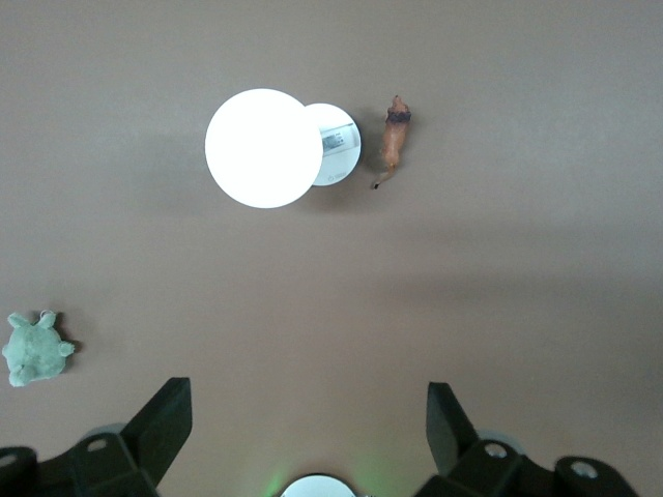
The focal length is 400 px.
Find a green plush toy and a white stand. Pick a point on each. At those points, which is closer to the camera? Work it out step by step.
Green plush toy: at (34, 349), depth ≈ 64.1 cm
White stand: at (265, 148), depth ≈ 40.5 cm
Comparison: 40.5 < 64.1
Closer to the camera: white stand
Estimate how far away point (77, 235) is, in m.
0.648
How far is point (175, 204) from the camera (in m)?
0.638
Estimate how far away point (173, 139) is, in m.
0.619
